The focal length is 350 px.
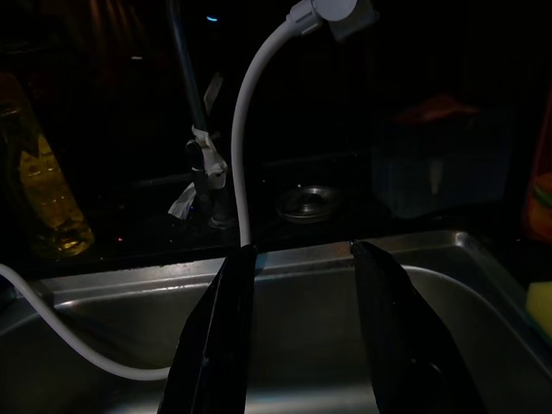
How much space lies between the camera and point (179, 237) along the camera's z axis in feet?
1.336

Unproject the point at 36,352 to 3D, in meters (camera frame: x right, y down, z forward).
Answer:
(-0.261, 0.164, 0.369)

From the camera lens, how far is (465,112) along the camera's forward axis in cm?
32.3

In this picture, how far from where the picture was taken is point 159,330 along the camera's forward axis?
15.37 inches

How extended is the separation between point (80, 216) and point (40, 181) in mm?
57

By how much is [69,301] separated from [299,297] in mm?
259

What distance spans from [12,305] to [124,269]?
0.134 metres

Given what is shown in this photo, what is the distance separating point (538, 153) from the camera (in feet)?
0.939

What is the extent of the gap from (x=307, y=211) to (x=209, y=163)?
127mm

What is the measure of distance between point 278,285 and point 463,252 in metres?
0.191

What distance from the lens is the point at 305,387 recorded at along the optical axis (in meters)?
0.402

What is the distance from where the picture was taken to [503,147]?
1.103 feet

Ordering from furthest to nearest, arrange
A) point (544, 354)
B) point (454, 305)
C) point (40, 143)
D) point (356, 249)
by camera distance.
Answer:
1. point (40, 143)
2. point (454, 305)
3. point (544, 354)
4. point (356, 249)

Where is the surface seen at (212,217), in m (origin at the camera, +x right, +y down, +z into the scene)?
(-0.076, 0.019, 0.411)

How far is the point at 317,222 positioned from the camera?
1.278ft

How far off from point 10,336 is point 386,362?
0.433m

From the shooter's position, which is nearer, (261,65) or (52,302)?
(261,65)

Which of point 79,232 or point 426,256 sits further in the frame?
point 79,232

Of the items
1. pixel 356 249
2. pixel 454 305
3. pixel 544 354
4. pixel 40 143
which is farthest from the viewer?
pixel 40 143

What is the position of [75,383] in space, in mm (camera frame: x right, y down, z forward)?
(-233, 211, 394)

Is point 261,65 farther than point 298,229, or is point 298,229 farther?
point 298,229

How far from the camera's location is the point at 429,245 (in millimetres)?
356

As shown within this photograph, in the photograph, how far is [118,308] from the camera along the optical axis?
0.381 metres
